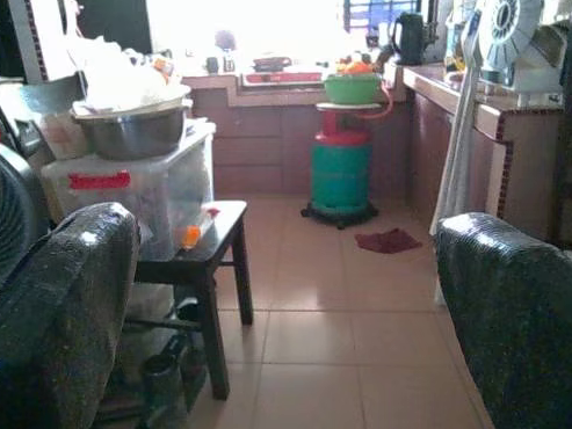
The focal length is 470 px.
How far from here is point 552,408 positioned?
0.217ft

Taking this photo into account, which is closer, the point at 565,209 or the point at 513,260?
the point at 513,260

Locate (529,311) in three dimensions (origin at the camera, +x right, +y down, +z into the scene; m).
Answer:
(0.036, 0.014, 0.071)

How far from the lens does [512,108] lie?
1157 mm

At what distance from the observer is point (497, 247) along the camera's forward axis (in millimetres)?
81

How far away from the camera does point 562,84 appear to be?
1.109 meters

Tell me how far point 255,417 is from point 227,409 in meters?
0.077

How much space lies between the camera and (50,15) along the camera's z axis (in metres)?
1.226

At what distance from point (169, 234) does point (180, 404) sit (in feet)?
1.318

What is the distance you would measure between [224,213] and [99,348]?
1239 mm

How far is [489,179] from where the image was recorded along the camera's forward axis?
127.4 cm

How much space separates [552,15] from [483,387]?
133.4 centimetres

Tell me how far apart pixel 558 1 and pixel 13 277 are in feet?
4.530

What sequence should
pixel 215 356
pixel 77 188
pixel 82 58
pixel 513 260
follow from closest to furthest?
pixel 513 260, pixel 77 188, pixel 215 356, pixel 82 58

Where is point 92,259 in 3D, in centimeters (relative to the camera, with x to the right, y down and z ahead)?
(-3.0, 0.7, 7.2)

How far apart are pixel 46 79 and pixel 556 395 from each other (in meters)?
1.388

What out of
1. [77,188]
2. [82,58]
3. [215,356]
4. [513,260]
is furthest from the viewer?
[82,58]

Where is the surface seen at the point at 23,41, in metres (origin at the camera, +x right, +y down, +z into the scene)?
(-0.674, -0.446, 1.173)

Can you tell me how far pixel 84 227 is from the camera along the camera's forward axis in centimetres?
7.9

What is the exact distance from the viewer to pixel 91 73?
4.424 feet

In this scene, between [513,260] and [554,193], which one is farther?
[554,193]

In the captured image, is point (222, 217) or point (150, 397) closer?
point (150, 397)

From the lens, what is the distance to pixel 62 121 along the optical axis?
1.087 meters
